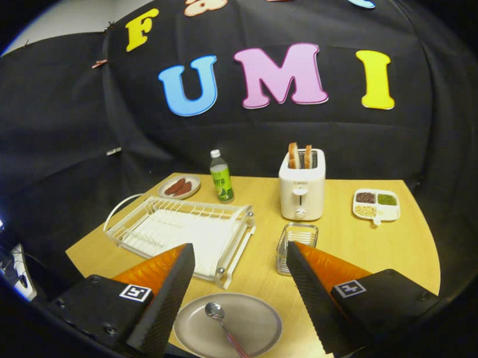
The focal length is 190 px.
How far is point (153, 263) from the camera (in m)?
0.10
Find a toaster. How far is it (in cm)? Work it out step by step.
Position in the image: (301, 181)
Edges: (279, 184), (324, 184)
Span in the image = 324 - 279 = 45 px
True span ≈ 11.6 cm
Depth = focal length * true span / span in the image = 190 * 11.6 / 45 = 49.0 cm
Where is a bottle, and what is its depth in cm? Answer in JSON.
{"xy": [219, 168], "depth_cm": 60.7}
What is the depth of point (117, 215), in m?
0.64
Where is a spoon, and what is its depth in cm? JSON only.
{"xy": [214, 311], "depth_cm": 24.8}
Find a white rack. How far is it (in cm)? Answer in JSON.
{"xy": [168, 222], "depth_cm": 56.6}
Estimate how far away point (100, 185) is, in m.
0.86
